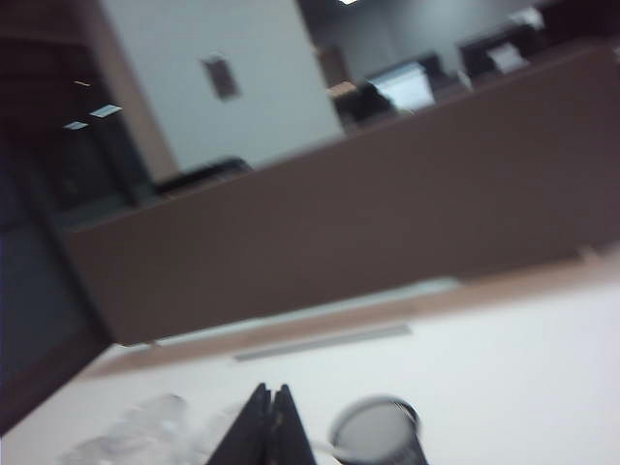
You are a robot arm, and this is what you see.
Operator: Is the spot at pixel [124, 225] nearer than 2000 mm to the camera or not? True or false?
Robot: true
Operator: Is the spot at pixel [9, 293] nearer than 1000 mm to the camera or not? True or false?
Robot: false
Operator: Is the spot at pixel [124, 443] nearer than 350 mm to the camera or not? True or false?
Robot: false
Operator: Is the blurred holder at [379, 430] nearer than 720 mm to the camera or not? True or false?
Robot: true
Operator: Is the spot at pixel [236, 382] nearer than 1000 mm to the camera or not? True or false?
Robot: true
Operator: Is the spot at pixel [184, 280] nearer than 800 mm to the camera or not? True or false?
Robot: false
